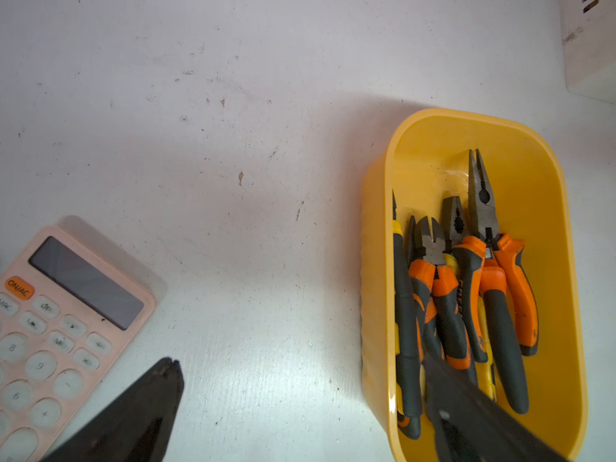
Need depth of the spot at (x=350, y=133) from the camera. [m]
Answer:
approximately 0.243 metres
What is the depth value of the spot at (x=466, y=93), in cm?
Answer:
approximately 28.3 centimetres
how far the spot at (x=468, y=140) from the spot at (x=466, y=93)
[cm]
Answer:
approximately 9.2 centimetres
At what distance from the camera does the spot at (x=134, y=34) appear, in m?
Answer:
approximately 0.202 metres
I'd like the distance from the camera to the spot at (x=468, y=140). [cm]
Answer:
approximately 22.7 centimetres
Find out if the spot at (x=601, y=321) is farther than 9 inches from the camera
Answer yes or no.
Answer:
yes
